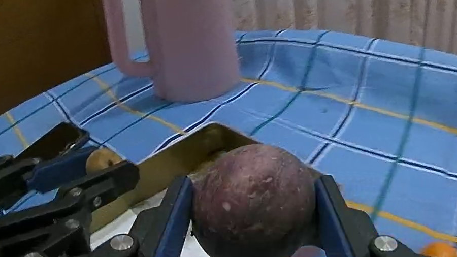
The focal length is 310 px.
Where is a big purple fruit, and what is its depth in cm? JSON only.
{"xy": [253, 220], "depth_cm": 9.4}
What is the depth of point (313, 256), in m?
0.204
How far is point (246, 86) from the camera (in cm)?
46.6
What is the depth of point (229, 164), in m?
0.108
